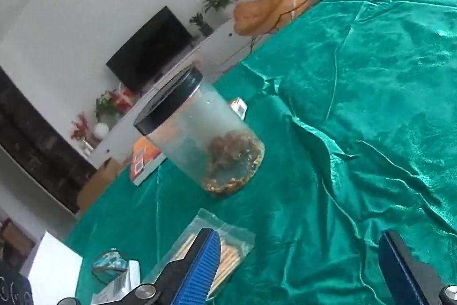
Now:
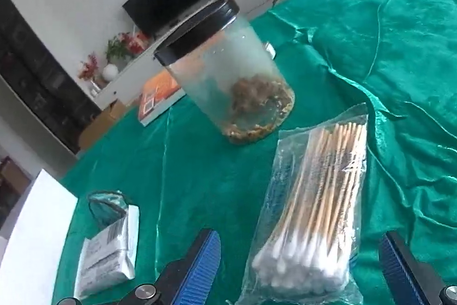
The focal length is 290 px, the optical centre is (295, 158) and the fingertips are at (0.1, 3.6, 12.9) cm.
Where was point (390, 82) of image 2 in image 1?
[346, 123]
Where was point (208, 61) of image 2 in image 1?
[183, 125]
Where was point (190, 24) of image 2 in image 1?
[162, 95]
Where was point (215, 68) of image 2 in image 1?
[191, 130]
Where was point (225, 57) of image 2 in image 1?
[198, 120]
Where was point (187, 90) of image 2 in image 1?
[168, 154]
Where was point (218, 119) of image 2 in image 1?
[199, 177]
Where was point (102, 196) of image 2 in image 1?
[104, 253]
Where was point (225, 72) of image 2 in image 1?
[201, 133]
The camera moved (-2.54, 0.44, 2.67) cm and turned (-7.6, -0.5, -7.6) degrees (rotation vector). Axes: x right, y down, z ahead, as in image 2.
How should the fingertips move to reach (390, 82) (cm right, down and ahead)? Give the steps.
In image 1: (346, 123)
Lens distortion: too large to triangulate
Estimated depth ≈ 22.7 cm
Right of the camera ≈ 8.0 cm
Down from the camera ≈ -6.4 cm
From the fingertips = (right, down, depth) − fingertips = (8.0, -6.4, 22.7) − (0.1, 3.6, 12.9) = (7.9, -10.0, 9.8) cm
Between the fingers? no
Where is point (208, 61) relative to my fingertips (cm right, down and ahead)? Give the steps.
In image 1: (183, 125)
Lens distortion: too large to triangulate
Estimated depth ≈ 20.9 cm
Right of the camera ≈ -6.8 cm
Down from the camera ≈ -7.6 cm
From the fingertips = (right, down, depth) − fingertips = (-6.8, -7.6, 20.9) − (0.1, 3.6, 12.9) = (-6.9, -11.2, 8.0) cm
Between the fingers? no
